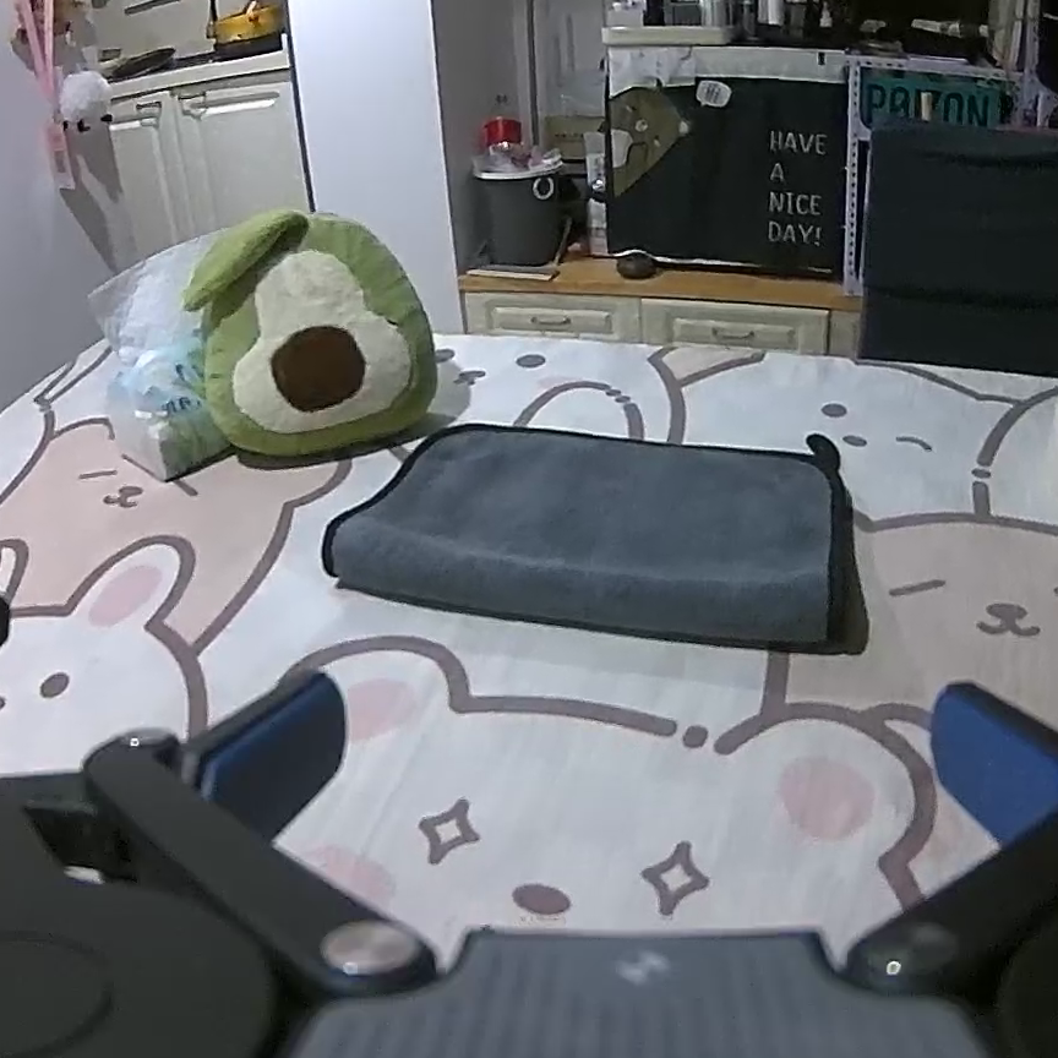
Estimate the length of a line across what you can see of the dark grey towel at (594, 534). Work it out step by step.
Real size ≈ 30.7 cm
Endpoints: (330, 525), (850, 544)
Apparent size = √((850 - 330)² + (544 - 525)²) = 520 px
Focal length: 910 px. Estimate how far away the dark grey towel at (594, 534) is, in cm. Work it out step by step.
Distance from the camera = focal length · real size / apparent size = 910 · 30.7 / 520 = 53.7 cm
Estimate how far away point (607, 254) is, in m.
2.439
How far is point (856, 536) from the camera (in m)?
0.558
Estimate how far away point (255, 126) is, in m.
2.320
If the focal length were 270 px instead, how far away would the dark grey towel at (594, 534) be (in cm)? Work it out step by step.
Distance from the camera = focal length · real size / apparent size = 270 · 30.7 / 520 = 15.9 cm
